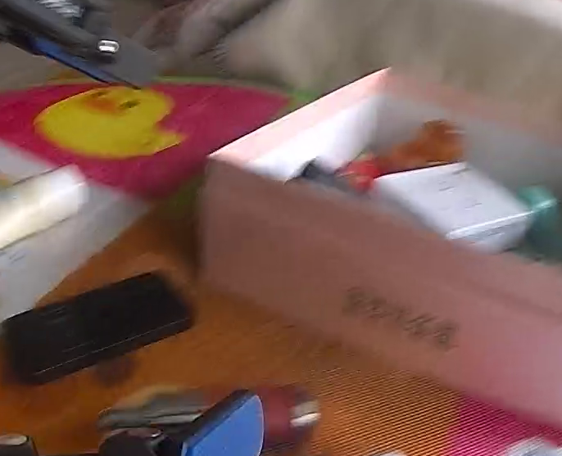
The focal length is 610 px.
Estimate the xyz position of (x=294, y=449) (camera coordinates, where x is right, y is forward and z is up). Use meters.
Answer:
(0.003, 0.216, -0.081)

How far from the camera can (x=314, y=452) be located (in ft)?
0.705

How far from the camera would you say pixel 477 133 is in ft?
1.276

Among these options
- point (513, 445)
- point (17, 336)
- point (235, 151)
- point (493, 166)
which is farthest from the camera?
point (493, 166)

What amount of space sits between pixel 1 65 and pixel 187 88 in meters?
0.458

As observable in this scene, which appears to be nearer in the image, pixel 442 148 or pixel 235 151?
pixel 235 151

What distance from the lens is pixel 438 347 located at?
23.9cm

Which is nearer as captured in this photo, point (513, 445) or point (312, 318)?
point (513, 445)

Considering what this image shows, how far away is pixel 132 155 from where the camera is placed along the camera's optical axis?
0.413m

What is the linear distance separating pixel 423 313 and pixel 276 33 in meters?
0.358

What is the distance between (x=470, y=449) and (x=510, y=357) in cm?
4.0

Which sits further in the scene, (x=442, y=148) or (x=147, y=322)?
(x=442, y=148)

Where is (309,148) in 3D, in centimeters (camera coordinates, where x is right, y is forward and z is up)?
(1.6, 35.0, 4.6)

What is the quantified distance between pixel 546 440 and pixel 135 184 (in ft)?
0.908

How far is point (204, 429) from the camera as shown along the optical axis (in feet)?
0.362

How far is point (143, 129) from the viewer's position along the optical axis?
0.447 meters

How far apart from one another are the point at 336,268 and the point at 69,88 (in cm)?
35.6

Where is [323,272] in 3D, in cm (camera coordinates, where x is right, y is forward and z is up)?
(1.7, 25.3, -1.8)

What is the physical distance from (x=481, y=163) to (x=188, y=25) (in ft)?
1.203

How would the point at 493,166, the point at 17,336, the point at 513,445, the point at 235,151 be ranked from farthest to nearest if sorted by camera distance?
the point at 493,166, the point at 235,151, the point at 17,336, the point at 513,445

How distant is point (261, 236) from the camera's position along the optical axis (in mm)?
263

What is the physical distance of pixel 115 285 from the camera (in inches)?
11.01

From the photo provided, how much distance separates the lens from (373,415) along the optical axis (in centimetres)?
23.2
